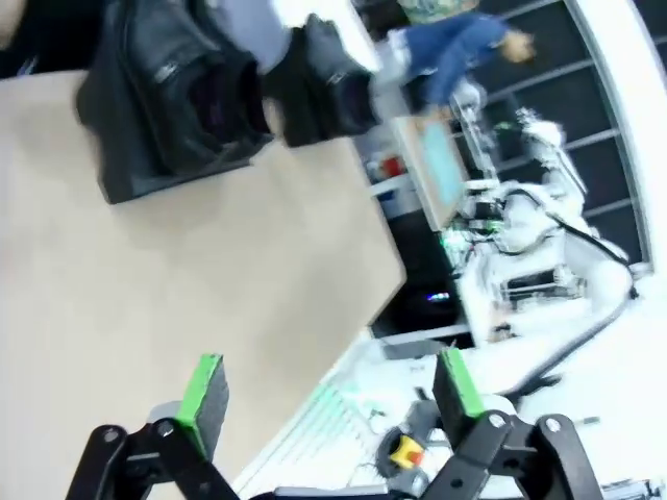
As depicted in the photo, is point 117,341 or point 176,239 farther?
point 176,239

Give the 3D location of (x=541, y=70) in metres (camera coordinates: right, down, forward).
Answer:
(2.191, -1.951, 3.220)

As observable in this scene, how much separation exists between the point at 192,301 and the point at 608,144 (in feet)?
14.133

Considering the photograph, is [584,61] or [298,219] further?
[584,61]

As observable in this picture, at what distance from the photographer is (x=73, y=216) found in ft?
1.188

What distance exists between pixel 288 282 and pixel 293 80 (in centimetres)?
39.6

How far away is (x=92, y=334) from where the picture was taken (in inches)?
13.75

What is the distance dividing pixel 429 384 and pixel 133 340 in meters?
0.697

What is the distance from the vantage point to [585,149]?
334.6 centimetres

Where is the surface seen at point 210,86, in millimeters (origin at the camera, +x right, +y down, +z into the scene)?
(-136, -187, 375)

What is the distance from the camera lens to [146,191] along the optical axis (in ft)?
1.279

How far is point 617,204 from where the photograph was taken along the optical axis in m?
3.359

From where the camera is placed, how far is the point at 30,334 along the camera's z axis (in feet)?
0.949

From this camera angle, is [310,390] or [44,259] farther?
[310,390]

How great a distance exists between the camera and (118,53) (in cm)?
33.2

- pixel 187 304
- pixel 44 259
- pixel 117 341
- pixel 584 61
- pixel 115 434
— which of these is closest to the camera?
pixel 115 434

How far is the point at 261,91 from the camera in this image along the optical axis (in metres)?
0.434

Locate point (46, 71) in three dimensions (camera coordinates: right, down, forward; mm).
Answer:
(-400, -257, 370)

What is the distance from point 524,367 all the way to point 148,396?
0.700m

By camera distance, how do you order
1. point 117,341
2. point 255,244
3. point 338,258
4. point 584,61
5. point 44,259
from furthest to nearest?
point 584,61 > point 338,258 > point 255,244 > point 117,341 > point 44,259

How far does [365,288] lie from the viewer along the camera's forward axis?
0.861 m

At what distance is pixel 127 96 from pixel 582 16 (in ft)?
13.313

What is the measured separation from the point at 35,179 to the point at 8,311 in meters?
0.152
